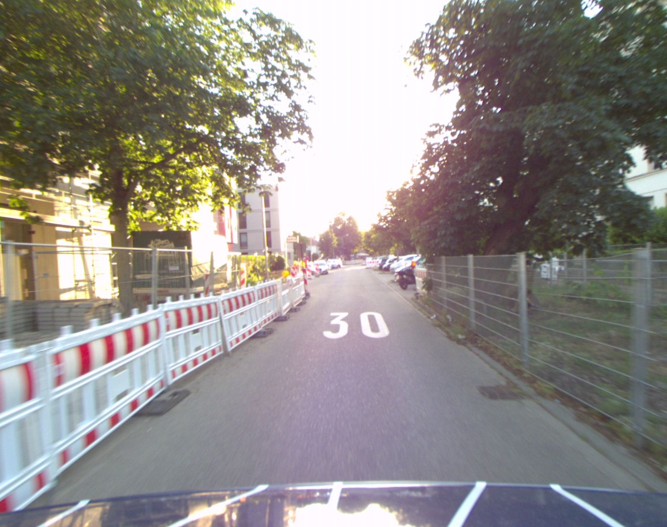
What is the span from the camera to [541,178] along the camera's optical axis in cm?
765

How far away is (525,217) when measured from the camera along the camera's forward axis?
10116mm

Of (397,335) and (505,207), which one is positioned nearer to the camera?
(397,335)

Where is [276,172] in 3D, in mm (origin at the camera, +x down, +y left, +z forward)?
(-2543, 1584, 11852)

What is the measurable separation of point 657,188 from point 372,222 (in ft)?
73.0

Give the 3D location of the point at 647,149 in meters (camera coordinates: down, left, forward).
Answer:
(-1.96, -5.43, 7.30)

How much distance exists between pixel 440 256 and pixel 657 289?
7.81 m

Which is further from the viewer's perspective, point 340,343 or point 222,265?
point 222,265

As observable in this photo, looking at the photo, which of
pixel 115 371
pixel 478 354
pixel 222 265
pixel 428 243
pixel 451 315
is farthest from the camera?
pixel 222 265

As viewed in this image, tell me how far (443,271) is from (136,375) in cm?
761

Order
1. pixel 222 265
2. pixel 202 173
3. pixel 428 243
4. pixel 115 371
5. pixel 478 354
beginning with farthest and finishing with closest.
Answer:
pixel 202 173
pixel 222 265
pixel 428 243
pixel 478 354
pixel 115 371

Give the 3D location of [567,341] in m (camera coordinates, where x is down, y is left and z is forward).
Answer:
(1.30, -3.95, 7.05)

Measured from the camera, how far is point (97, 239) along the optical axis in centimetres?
1791

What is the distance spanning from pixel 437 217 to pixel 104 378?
30.3 ft

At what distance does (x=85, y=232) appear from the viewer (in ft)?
56.2

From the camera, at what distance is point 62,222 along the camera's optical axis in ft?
46.7

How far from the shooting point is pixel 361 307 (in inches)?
567

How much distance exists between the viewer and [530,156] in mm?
7905

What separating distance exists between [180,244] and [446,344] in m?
8.83

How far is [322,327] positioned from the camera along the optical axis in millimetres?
10660

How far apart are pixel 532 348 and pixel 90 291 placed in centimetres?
1680

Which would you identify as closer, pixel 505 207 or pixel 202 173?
pixel 505 207

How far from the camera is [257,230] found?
201 feet
